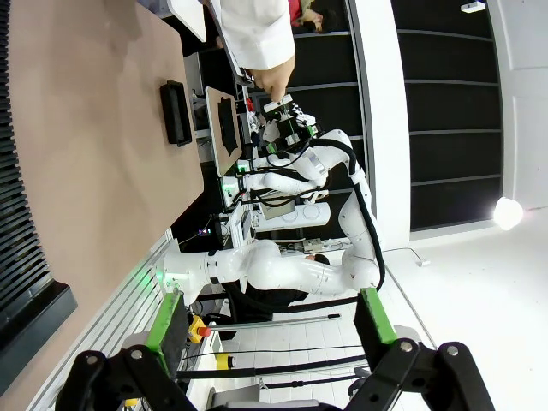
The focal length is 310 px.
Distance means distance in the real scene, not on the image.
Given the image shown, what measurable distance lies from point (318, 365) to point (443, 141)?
4.990 meters

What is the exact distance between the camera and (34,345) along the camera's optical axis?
8.55 inches

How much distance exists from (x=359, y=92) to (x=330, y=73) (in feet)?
1.777

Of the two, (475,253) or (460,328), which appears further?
(475,253)

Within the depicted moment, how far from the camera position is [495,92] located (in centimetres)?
422.9

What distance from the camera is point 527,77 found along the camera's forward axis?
3425 mm

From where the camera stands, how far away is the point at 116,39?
51.7 centimetres

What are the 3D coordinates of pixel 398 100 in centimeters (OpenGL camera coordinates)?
(188.8, 165.3, -422.7)

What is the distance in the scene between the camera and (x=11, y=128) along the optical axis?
0.241 metres

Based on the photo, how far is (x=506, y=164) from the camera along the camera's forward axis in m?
4.526

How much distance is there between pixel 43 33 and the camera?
0.297 metres

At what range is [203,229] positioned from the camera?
2508 mm

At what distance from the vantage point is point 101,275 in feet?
1.426

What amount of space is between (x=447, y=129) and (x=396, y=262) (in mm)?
2379

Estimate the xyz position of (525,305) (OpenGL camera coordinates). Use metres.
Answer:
(3.266, -1.233, -2.931)

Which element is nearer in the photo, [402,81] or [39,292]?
[39,292]

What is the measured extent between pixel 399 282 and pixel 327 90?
9.916ft

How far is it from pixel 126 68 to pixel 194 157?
0.486m

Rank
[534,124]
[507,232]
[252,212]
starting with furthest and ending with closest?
[507,232] → [534,124] → [252,212]

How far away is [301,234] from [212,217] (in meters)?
3.327

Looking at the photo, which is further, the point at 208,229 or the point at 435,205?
the point at 435,205

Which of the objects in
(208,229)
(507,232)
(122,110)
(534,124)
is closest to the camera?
(122,110)

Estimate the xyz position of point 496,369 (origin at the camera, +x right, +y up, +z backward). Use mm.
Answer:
(2290, -1637, -2290)
